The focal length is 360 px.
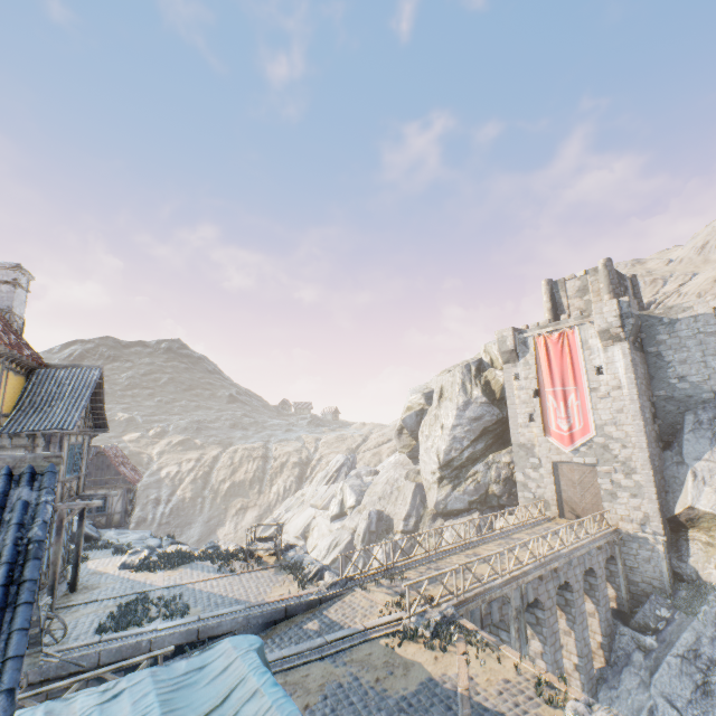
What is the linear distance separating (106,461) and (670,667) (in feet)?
120

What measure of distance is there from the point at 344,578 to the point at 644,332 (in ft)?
84.2

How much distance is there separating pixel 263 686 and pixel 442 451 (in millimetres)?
30524

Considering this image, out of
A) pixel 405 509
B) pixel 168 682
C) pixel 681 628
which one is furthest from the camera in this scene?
pixel 405 509

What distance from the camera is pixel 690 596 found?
61.9ft

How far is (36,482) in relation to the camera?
3.90 meters

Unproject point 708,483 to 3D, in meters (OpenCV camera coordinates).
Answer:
(19.49, 6.99, 19.89)

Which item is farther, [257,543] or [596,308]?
[596,308]

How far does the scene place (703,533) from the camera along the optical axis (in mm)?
19938

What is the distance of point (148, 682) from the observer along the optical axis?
17.0 ft

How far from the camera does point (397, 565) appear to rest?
17.5 m

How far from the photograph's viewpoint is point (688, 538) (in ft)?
67.9

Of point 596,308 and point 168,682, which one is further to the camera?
point 596,308

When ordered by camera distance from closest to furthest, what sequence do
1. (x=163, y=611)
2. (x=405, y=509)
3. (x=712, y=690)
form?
(x=163, y=611) → (x=712, y=690) → (x=405, y=509)

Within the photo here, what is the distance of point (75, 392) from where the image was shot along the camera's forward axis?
15.6 metres

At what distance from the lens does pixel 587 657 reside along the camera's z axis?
731 inches

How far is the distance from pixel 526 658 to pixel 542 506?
59.4ft

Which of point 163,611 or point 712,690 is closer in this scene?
point 163,611

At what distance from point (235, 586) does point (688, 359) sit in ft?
97.4

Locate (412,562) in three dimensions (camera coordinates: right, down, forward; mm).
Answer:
(2738, 10301, 18062)

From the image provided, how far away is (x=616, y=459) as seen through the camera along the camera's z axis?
76.6ft

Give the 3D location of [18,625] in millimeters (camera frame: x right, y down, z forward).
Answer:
(-2836, 2238, 2990)

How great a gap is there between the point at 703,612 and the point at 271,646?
68.6ft
